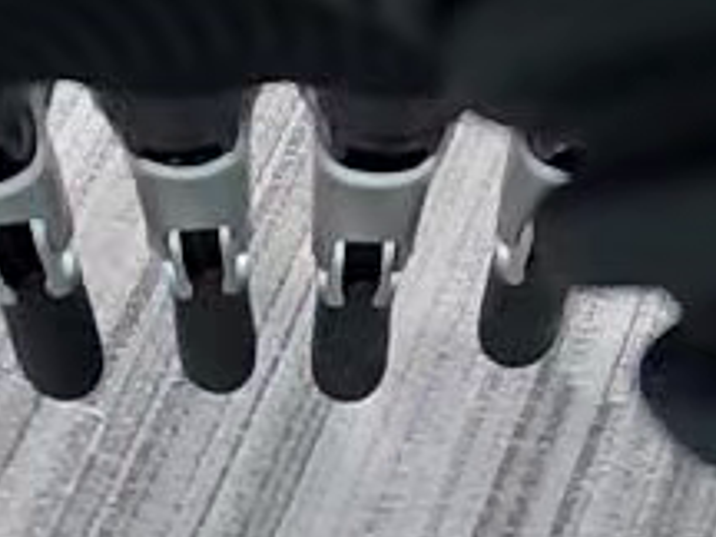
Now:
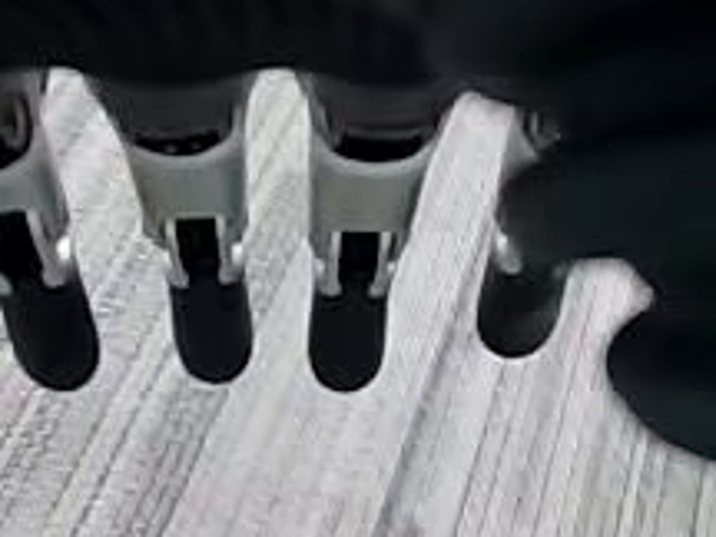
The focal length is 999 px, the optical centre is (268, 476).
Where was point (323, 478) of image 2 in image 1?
hidden
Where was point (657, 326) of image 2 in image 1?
on the gripper
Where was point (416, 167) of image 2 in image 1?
on the gripper
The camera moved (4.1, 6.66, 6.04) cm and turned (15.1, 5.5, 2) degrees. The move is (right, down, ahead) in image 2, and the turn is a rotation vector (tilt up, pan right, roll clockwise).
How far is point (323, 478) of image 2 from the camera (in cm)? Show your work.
Match in image 1: hidden, so can't triangulate
Depth by eye ≈ 50.5 cm
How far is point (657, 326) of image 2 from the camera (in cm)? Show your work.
Match in image 1: it moves with the camera, so can't triangulate
Depth by eye ≈ 9.3 cm
